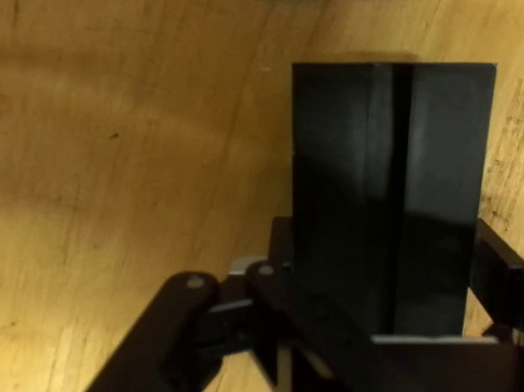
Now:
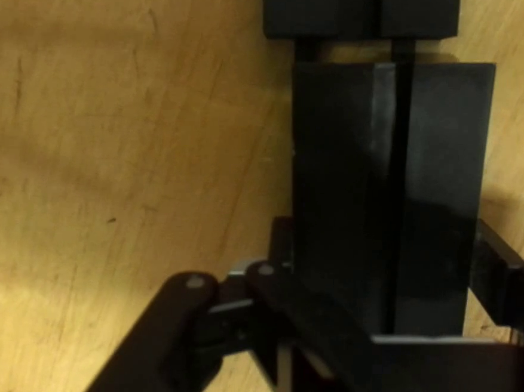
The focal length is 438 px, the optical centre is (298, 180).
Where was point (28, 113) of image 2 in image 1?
[26, 29]
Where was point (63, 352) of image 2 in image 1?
[68, 277]
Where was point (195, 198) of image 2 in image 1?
[196, 110]
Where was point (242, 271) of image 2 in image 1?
on the gripper
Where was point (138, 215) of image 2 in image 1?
[140, 130]
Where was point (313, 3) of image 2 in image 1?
out of view
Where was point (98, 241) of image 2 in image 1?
[102, 158]
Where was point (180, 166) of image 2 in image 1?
[181, 78]
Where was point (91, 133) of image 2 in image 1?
[91, 48]
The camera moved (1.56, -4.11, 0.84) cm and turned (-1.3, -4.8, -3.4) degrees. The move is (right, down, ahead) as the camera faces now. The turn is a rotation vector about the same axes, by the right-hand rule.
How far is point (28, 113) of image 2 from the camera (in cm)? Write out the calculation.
Match in image 1: (26, 29)
Lens distortion: small
Corrected for the turn = (26, 29) rotated by (1.3, 4.8, 3.4) degrees = (82, 11)
Disparity in y = 11 - 113 = -102 px
Pixels from centre = 11 - 180 = -169 px
Depth = (focal length * move down - pixels from centre * move ahead) / disparity = (438 * (-4.11) - (-169) * 0.84) / (-102) = (-1800.18 - (-141.96)) / (-102) = -1658.22 / (-102) = 16.3 cm
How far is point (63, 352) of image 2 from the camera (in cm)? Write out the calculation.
Match in image 1: (68, 277)
Lens distortion: small
Corrected for the turn = (68, 277) rotated by (1.3, 4.8, 3.4) degrees = (109, 251)
Disparity in y = 251 - 352 = -101 px
Pixels from centre = 251 - 180 = 71 px
Depth = (focal length * move down - pixels from centre * move ahead) / disparity = (438 * (-4.11) - 71 * 0.84) / (-101) = (-1800.18 - 59.64) / (-101) = -1859.82 / (-101) = 18.4 cm
